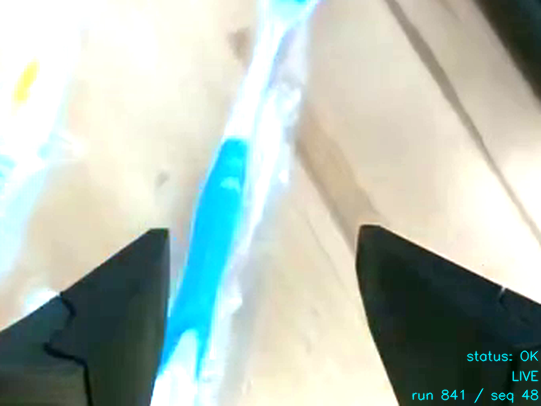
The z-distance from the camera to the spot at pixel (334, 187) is 0.138m.
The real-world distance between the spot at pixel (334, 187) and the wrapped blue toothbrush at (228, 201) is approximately 0.029m.
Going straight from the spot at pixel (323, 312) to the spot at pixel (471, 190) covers 0.050m.
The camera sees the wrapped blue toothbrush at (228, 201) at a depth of 0.128m.
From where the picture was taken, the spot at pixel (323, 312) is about 0.136m away.
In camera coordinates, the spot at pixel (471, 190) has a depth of 0.140m.
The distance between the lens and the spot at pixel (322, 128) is 0.138m.
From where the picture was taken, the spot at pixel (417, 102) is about 0.140m away.
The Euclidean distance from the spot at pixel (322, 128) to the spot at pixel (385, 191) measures 0.023m.
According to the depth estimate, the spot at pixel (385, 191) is 0.138m from the camera.
